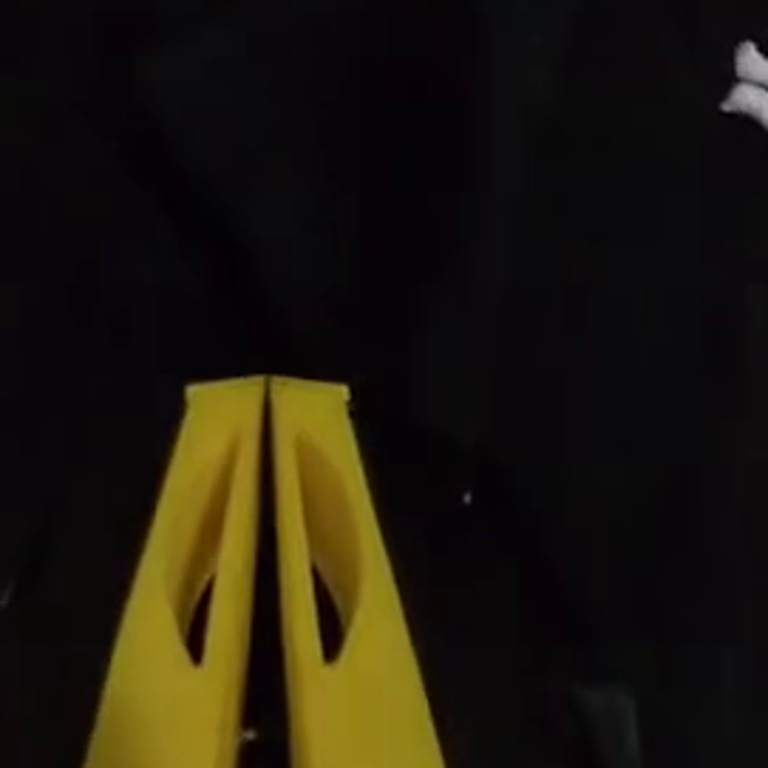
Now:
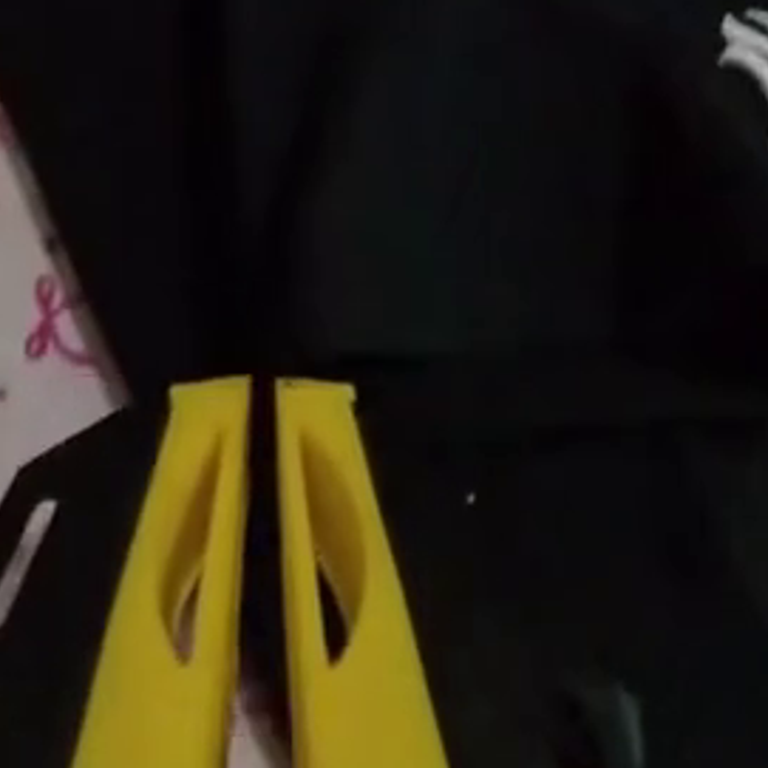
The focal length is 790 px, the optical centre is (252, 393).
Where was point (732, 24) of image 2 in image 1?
[751, 54]
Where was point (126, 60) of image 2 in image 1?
out of view
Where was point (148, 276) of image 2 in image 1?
out of view
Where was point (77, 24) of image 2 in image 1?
out of view
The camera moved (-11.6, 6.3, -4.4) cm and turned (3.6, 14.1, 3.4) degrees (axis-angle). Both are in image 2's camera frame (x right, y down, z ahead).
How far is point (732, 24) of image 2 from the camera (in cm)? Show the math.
Match in image 1: (751, 54)
Lens distortion: too large to triangulate
Estimated depth ≈ 29.4 cm
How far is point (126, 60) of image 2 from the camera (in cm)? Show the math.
Match in image 1: out of view, so can't triangulate
Estimated depth ≈ 26.9 cm
